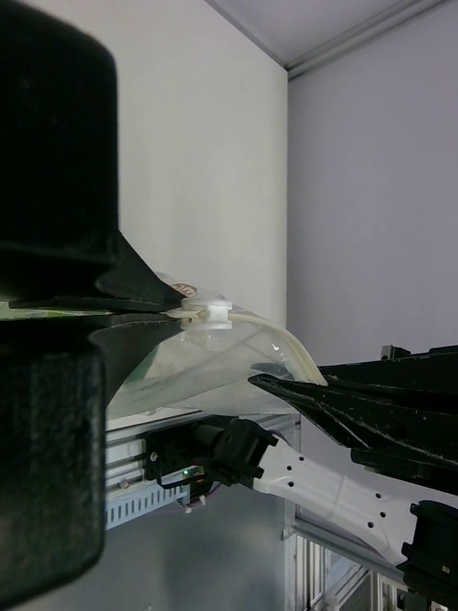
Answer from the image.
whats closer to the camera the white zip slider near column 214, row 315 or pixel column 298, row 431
the white zip slider near column 214, row 315
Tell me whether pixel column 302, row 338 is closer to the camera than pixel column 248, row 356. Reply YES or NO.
NO
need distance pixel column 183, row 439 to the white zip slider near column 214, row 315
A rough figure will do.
~48 cm
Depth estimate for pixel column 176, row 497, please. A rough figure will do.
~58 cm
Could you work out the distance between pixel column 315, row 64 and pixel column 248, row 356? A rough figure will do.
~85 cm
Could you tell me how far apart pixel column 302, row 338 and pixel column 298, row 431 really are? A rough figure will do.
~21 cm
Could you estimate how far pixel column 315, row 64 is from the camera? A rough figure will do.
~81 cm
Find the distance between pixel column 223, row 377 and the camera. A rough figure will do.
~22 cm
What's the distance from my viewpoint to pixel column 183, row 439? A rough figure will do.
~58 cm
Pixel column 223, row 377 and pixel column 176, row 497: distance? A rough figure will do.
~45 cm
